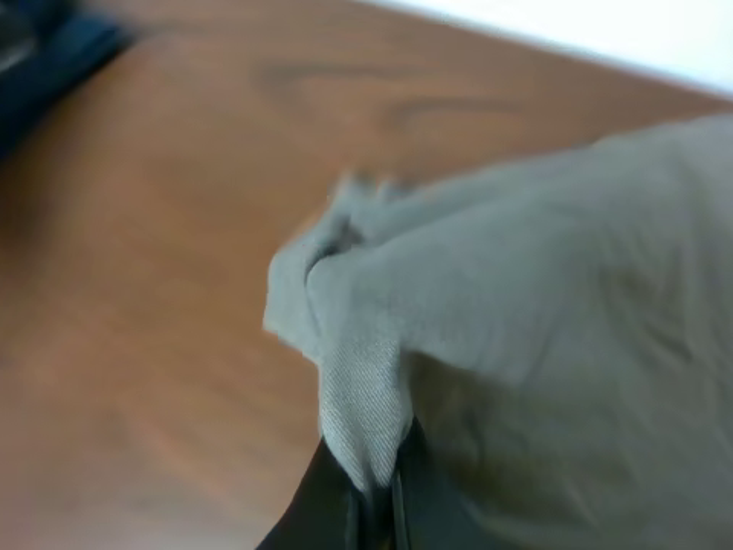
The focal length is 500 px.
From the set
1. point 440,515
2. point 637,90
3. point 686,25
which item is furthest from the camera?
point 637,90

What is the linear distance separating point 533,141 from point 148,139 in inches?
9.97

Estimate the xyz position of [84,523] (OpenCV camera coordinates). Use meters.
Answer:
(-0.132, 0.117, 0.233)

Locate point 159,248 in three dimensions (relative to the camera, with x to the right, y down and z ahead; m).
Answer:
(-0.123, -0.016, 0.295)

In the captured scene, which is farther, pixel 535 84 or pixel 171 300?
pixel 535 84

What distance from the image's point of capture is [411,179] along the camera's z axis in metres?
0.306

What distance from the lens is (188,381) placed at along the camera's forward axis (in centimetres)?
25.9

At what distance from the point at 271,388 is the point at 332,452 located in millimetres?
185

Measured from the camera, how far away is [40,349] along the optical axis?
0.272 metres

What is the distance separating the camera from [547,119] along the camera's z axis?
1.050 feet

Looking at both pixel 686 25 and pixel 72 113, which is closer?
pixel 686 25

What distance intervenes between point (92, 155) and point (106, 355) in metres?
0.144

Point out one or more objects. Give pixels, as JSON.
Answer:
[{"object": "shorts", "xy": [590, 306]}]

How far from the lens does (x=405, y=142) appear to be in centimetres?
31.8

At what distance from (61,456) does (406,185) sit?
0.236 m

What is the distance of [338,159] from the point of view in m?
0.315

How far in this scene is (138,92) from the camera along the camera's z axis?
352 millimetres

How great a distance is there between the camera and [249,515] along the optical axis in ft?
0.755
